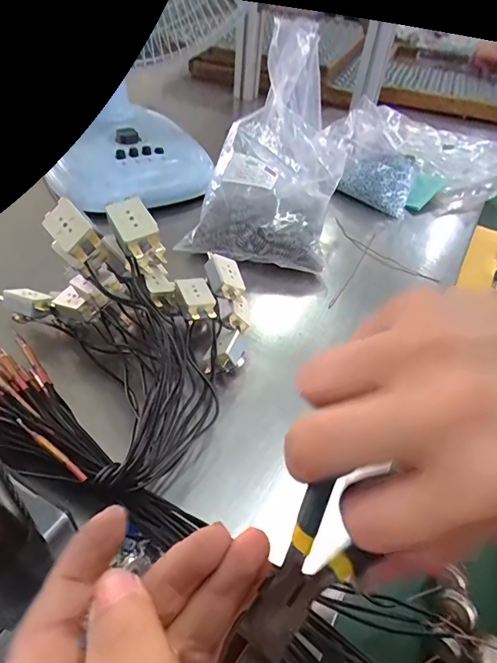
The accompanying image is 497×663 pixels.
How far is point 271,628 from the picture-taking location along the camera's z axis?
0.484 feet

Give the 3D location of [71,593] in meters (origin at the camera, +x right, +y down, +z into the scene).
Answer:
(-0.059, 0.088, 0.151)

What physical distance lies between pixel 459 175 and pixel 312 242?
1.100 feet

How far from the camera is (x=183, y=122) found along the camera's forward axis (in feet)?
3.665

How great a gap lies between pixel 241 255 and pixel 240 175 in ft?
0.325

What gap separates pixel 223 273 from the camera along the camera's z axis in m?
0.406

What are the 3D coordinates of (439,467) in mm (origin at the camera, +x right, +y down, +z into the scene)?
(57, 40, 134)

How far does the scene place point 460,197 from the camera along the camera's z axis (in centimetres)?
66.9

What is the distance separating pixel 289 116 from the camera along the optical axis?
610mm

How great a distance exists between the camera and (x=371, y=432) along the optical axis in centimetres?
14.3

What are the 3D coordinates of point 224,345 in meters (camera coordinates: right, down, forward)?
(-0.021, 0.012, 0.397)

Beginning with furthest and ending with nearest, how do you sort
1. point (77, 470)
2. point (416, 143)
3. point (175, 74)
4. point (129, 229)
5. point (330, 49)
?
point (175, 74) > point (330, 49) > point (416, 143) > point (129, 229) > point (77, 470)

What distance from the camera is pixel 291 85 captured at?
0.602 meters

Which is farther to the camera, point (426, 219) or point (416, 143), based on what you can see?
point (416, 143)

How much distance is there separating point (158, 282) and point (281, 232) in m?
0.171

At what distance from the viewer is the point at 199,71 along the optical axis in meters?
1.016

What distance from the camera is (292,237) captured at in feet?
1.671

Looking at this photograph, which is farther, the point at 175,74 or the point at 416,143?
the point at 175,74

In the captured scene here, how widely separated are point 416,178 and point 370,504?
63.7 cm

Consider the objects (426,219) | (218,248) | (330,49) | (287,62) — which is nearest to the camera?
(218,248)

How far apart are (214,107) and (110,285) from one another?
2.719 ft

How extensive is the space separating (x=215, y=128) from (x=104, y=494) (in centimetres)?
97.5

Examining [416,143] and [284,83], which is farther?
[416,143]
